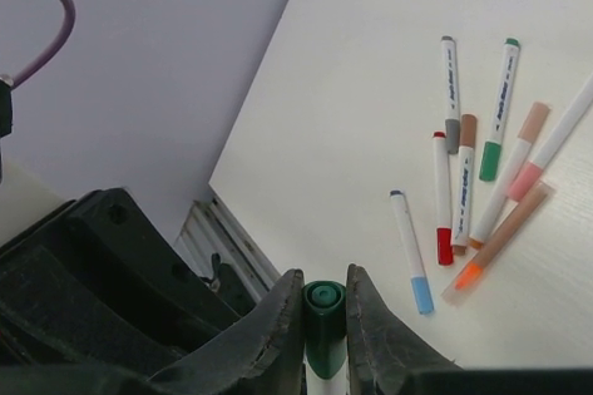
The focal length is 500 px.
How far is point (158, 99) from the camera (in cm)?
75.3
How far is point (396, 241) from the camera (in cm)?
46.6
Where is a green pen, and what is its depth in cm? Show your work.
Location: (488, 169)
Endpoints: (486, 181), (512, 39)
Span in pixels = √((512 − 486)² + (181 − 39)²) = 144 px
Real span ≈ 12.3 cm
Depth = focal length × real span ÷ span in pixels = 500 × 12.3 ÷ 144 = 42.7 cm
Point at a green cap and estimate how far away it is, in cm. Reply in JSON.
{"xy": [324, 297], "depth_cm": 13.2}
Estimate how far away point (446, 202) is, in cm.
42.4
